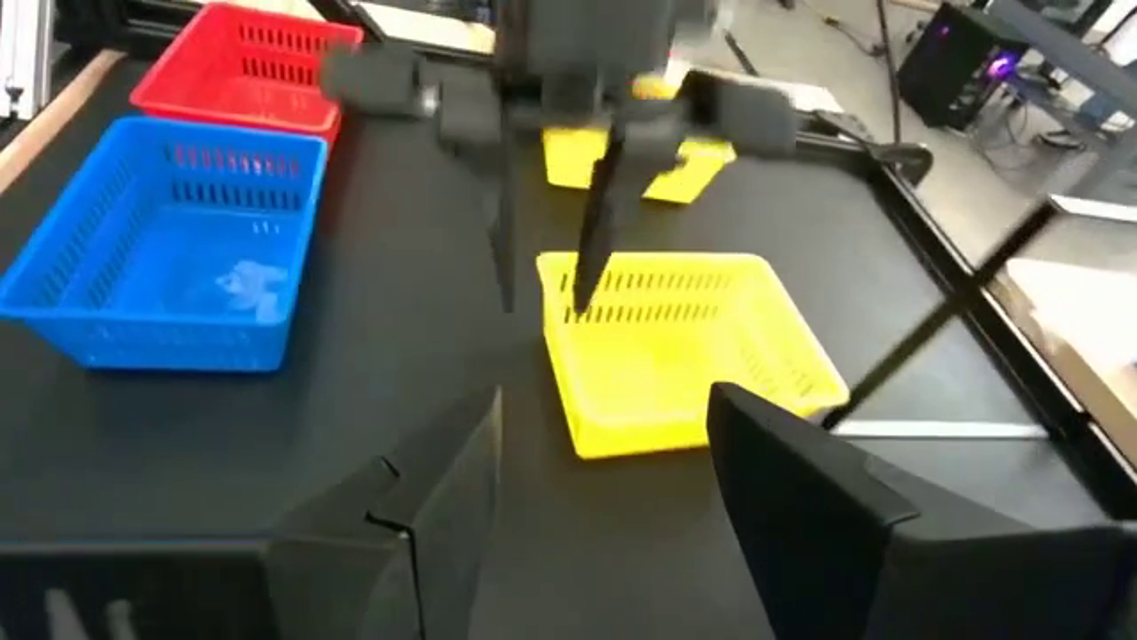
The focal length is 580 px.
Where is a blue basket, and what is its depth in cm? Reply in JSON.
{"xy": [151, 281], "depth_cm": 32.0}
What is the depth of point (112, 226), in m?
0.309
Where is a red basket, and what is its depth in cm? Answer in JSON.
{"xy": [235, 73], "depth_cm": 45.7}
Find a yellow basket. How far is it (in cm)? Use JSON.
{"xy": [693, 322], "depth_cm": 38.6}
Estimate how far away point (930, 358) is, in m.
0.431
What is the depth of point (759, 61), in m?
2.907
